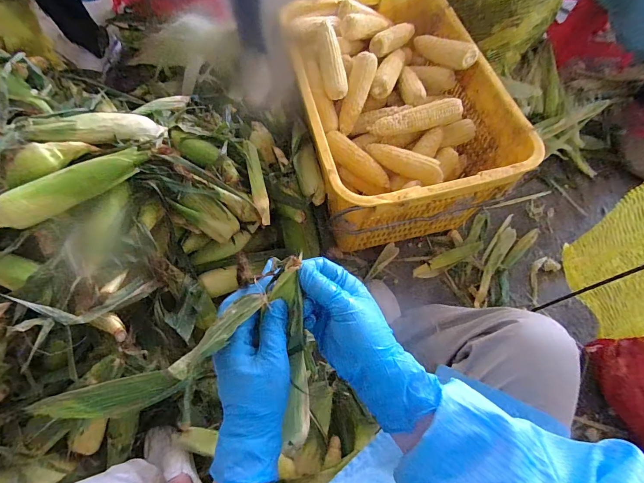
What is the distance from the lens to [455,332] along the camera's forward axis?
549 mm

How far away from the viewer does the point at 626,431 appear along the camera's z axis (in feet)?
2.624

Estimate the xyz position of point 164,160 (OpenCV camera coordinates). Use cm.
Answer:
(-28.0, -14.1, 60.7)

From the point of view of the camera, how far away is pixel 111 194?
58.3 centimetres

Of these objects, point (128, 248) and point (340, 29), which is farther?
point (340, 29)

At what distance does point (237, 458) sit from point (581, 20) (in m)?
1.640

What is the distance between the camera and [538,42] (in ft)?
3.499

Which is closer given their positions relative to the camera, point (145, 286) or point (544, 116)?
point (145, 286)

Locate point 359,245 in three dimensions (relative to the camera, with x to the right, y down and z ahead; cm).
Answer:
(9.1, 1.4, 88.0)

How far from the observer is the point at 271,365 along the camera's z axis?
28.5 centimetres

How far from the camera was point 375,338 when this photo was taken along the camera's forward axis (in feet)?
0.930

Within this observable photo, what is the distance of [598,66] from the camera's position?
1284 mm

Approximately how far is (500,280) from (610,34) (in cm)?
93.0

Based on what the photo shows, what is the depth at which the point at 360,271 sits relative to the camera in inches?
34.69

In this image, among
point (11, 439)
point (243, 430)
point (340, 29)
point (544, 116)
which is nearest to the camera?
point (243, 430)

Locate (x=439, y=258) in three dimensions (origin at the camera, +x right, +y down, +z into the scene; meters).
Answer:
(0.302, 0.046, 0.930)

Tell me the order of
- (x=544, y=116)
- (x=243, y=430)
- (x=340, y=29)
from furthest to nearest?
(x=544, y=116) > (x=340, y=29) > (x=243, y=430)

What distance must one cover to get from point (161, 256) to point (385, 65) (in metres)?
0.656

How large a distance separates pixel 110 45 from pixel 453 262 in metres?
1.278

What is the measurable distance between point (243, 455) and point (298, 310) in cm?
12.3

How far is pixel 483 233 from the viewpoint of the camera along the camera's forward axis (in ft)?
3.173

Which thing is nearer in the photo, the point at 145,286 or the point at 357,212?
the point at 145,286

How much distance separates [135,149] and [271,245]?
0.349 meters
